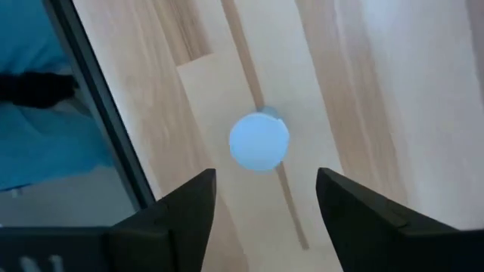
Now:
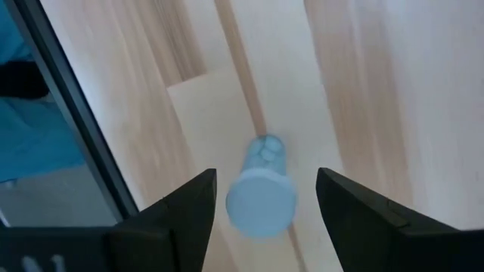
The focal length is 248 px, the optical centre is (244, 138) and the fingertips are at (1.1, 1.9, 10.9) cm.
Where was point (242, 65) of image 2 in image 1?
[242, 45]
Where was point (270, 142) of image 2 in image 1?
[268, 111]
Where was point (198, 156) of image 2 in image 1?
[204, 129]
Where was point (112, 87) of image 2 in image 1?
[128, 67]
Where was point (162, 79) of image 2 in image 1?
[172, 58]
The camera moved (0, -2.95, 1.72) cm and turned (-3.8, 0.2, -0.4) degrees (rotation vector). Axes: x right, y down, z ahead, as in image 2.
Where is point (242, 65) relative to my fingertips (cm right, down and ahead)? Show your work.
In image 1: (242, 45)
Lens distortion: small
With the camera's turn undone = (242, 45) rotated by (3.8, -0.2, 0.4) degrees = (242, 26)
Shift in y = 26 - 65 = -39 px
Pixels from centre = 26 - 138 = -112 px
Depth = (focal length × move down - pixels from centre × move ahead) / shift = (248 × (-2.95) - (-112) × 1.72) / (-39) = (-731.6 - (-192.64)) / (-39) = -538.96 / (-39) = 13.8 cm
Right of the camera = (x - centre x) × depth / focal length = (242 - 244) × 13.8 / 248 = -0.1 cm
Down from the camera = (y - centre y) × depth / focal length = (65 - 138) × 13.8 / 248 = -4.1 cm
Offset = (right, down, depth) - fingertips = (-0.1, -4.1, 13.8) - (1.1, 1.9, 10.9) = (-1.2, -6.0, 2.9) cm
Between the fingers? no
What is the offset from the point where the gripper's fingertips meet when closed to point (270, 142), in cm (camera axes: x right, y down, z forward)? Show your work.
In image 1: (268, 111)
Lens distortion: small
With the camera's turn undone = (268, 111) rotated by (3.8, -0.2, 0.4) degrees = (268, 94)
Shift in y = 94 - 142 = -48 px
Pixels from centre = 94 - 138 = -44 px
Depth = (focal length × move down - pixels from centre × move ahead) / shift = (248 × (-2.95) - (-44) × 1.72) / (-48) = (-731.6 - (-75.68)) / (-48) = -655.92 / (-48) = 13.7 cm
Right of the camera = (x - centre x) × depth / focal length = (270 - 244) × 13.7 / 248 = 1.4 cm
Down from the camera = (y - centre y) × depth / focal length = (142 - 138) × 13.7 / 248 = 0.2 cm
Offset = (right, down, depth) - fingertips = (1.4, 0.2, 13.7) - (1.1, 1.9, 10.9) = (0.3, -1.7, 2.8) cm
Between the fingers? no
